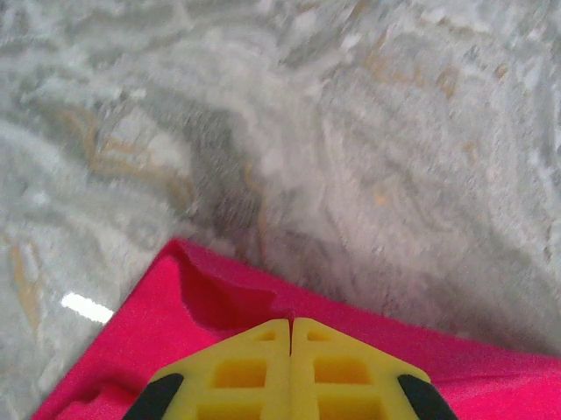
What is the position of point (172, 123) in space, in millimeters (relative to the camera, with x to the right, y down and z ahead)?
(-55, -43, 169)

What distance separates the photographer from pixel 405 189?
20.0 cm

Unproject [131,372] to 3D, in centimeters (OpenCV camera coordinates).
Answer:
(-8.4, 8.9, 18.6)

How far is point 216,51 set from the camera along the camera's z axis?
0.543ft

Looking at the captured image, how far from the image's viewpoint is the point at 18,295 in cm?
17.2

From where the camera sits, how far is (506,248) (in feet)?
0.730

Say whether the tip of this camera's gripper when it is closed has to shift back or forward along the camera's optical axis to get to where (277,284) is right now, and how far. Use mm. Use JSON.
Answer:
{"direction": "forward", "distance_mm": 98}

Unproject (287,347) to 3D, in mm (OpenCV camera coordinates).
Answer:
(0, 29, 74)

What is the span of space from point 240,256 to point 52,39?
0.442 ft

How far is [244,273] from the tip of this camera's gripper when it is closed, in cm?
9.6

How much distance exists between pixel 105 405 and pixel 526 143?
0.285m

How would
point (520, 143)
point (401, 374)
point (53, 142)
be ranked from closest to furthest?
point (401, 374) < point (53, 142) < point (520, 143)

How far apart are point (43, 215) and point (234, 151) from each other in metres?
0.098

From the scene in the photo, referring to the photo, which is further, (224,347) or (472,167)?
(472,167)

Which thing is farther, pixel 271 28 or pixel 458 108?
pixel 458 108

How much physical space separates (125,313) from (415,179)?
6.98 inches

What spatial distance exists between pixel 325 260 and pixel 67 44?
0.547ft

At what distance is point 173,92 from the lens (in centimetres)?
16.6

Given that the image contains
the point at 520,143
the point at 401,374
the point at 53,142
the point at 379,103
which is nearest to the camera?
the point at 401,374

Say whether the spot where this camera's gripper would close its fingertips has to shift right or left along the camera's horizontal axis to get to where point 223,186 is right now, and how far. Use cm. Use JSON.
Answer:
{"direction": "left", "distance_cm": 3.4}

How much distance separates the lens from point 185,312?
18.3 cm

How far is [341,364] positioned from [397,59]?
6.54 inches

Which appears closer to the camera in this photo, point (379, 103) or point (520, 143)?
point (379, 103)

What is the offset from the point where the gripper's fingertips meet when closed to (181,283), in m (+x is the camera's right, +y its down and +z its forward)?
(-0.056, 0.004, 0.087)

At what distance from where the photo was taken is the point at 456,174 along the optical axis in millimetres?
204

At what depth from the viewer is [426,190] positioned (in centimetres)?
20.3

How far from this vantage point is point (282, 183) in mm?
186
